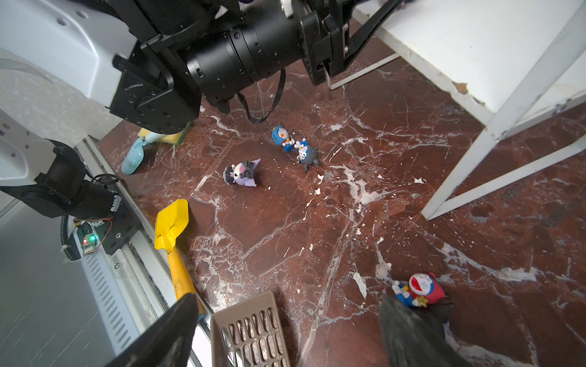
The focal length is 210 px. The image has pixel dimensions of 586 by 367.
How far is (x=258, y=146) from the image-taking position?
15.88 inches

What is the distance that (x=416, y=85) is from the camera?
0.368m

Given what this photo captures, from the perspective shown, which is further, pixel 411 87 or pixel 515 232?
pixel 411 87

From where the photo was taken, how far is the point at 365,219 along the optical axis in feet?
0.946

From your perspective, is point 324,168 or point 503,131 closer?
point 503,131

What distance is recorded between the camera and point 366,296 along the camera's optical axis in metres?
0.248

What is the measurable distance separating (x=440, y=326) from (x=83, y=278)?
537mm

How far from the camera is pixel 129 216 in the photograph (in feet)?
1.296

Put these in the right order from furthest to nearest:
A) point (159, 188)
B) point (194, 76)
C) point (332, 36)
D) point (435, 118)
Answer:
point (159, 188), point (435, 118), point (194, 76), point (332, 36)

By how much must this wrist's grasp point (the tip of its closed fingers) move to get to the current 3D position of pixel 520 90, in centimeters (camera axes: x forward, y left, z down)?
(2.1, -13.3, -10.0)

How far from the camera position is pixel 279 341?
0.249m

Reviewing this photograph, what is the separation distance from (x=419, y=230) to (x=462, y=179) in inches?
4.10

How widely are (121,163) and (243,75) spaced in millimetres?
463

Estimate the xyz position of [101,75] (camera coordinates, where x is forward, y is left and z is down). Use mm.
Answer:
(176, 157, -87)

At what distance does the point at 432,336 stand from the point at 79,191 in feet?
1.582

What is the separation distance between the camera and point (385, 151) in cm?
32.6

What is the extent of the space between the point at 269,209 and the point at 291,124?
0.168 meters

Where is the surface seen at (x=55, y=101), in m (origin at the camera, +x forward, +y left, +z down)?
(0.524, 0.584, -0.200)

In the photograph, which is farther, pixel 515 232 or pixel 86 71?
pixel 515 232

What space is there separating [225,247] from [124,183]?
0.312 m

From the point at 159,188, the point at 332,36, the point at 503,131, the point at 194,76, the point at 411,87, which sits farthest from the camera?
the point at 159,188

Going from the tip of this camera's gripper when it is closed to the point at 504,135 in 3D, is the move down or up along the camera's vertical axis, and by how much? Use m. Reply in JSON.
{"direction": "up", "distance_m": 0.081}

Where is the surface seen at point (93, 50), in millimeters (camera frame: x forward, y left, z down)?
(164, 152, -100)

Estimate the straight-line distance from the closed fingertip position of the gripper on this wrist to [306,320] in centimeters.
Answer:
19.2

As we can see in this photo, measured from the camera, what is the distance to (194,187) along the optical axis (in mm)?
400

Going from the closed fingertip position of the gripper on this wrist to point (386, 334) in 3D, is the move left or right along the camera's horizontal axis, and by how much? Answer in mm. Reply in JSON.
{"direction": "right", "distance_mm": 44}

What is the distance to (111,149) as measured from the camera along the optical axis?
21.12 inches
